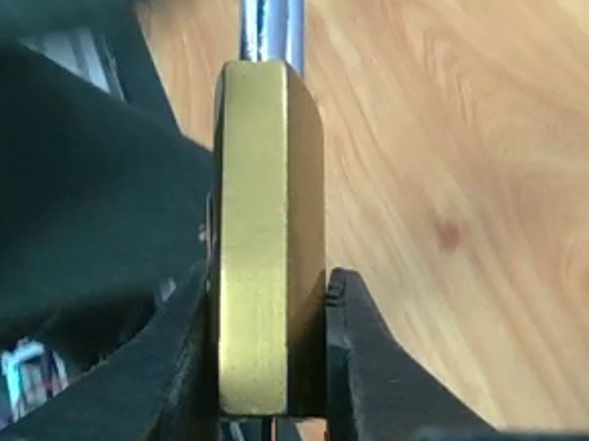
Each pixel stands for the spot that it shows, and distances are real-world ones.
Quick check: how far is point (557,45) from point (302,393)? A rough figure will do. 40 cm
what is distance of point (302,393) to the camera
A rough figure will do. 11 cm
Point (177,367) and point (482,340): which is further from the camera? Point (482,340)
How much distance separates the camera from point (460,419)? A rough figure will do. 9 cm
